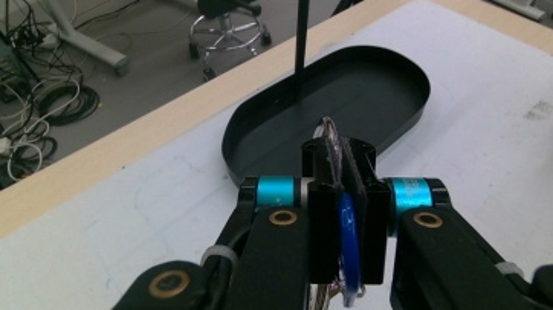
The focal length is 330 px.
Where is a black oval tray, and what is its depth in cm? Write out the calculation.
Position in the image: (364, 87)
Opposite edges: (223, 139), (428, 81)
Size in the image = sqrt((428 - 223)**2 + (139 - 81)**2) = 213 px
True size ~ 28.1 cm
Depth = focal length * true size / size in the image = 330 * 28.1 / 213 = 43.5 cm
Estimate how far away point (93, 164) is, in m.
0.404
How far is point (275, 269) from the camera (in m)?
0.058
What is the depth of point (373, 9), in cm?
63.7
